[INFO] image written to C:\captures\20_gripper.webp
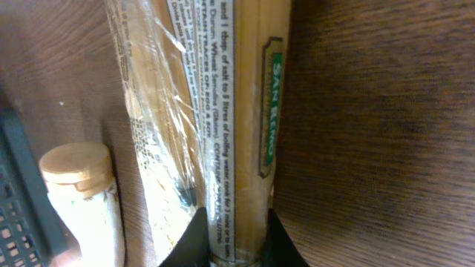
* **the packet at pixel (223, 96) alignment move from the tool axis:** 0.003 metres left / 0.055 metres up
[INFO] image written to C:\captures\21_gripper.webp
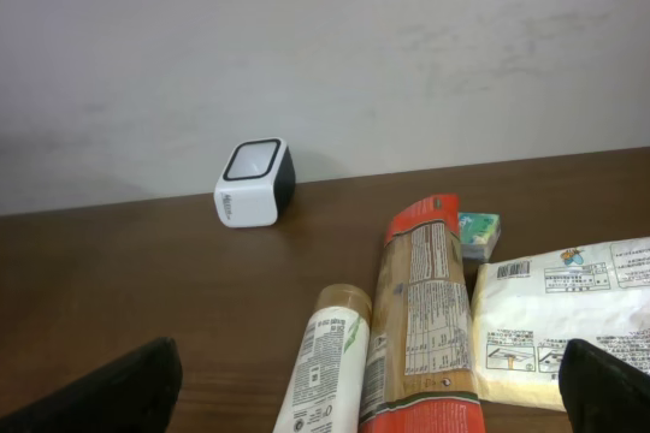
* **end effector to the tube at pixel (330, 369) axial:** 0.114 metres
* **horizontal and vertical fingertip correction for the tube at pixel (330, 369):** 0.025 metres left / 0.123 metres down
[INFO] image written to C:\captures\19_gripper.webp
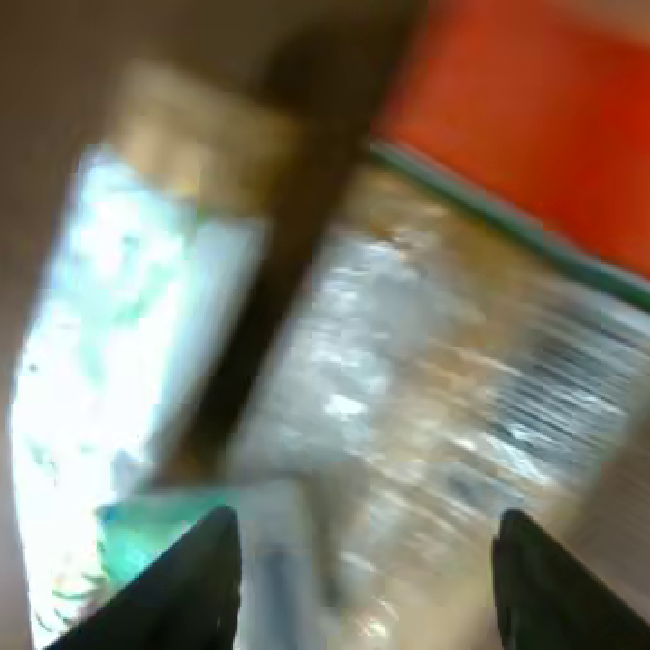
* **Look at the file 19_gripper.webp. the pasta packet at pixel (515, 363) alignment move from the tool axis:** 0.033 metres right / 0.010 metres up
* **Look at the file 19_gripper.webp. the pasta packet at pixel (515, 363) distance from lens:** 0.127 metres
